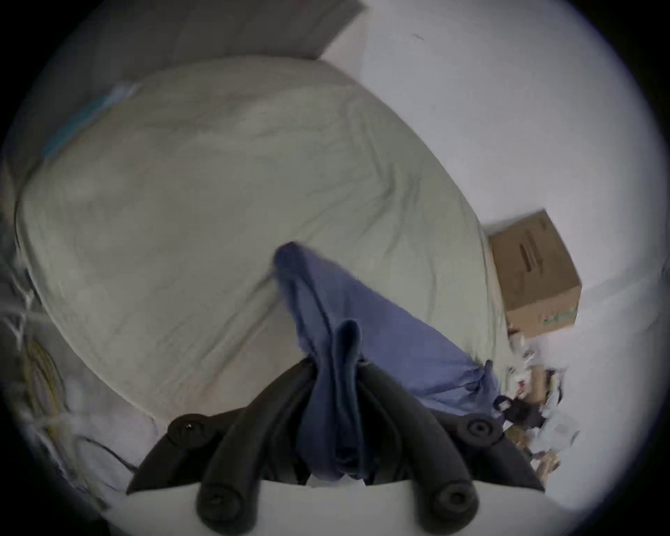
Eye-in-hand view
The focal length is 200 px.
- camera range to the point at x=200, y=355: 11.1 centimetres
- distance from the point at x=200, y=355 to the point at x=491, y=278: 93.1 centimetres
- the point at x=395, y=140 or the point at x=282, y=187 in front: the point at x=282, y=187
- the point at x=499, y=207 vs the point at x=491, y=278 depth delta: 26.4 centimetres
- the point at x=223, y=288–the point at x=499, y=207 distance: 142.4 centimetres
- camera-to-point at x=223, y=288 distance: 13.8 centimetres
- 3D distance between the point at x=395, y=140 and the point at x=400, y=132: 15.7 centimetres
